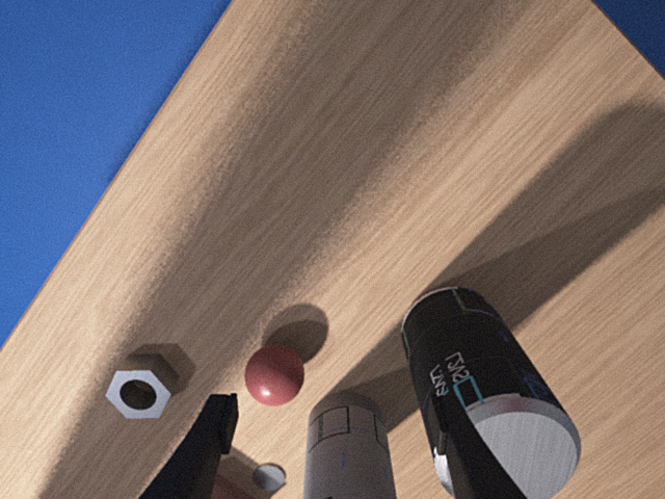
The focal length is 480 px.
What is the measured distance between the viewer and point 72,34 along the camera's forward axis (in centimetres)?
85.6

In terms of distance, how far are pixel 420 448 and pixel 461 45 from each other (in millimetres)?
283

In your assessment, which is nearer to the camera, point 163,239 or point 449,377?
point 449,377

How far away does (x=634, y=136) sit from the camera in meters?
0.284

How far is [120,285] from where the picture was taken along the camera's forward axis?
1.040 ft

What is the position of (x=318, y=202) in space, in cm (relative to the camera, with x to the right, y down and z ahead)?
(-0.9, -2.9, 29.8)

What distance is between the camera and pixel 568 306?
1.060 ft

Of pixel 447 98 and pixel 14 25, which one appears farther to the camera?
pixel 14 25

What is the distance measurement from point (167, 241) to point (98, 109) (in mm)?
730

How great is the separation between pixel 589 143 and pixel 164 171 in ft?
0.839

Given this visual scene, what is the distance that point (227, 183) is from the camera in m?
0.293

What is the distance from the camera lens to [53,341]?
1.088ft

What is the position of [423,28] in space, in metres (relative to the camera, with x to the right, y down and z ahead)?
(0.050, -0.121, 0.263)

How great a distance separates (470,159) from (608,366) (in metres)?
0.185

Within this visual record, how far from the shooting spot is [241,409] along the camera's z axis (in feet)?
1.155

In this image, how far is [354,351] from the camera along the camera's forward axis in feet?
1.100
